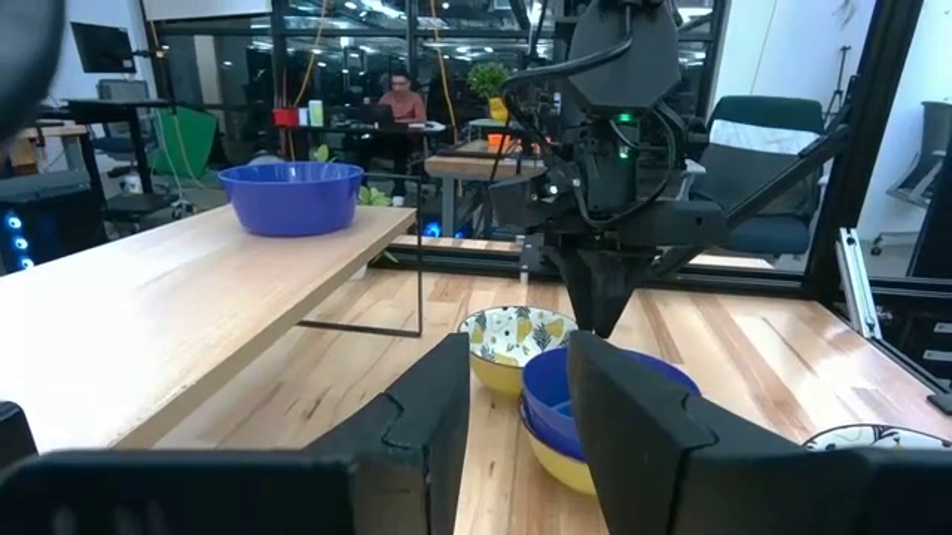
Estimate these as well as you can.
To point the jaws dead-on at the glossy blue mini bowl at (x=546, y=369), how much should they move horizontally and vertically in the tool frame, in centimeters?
right: 4.2 cm; down: 14.5 cm
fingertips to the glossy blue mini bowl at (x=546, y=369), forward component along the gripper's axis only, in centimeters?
23.2 cm
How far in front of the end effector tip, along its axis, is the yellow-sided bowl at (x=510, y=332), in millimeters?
348 mm
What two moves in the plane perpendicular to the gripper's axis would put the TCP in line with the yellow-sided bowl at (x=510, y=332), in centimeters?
right: 2.1 cm; down: 17.2 cm
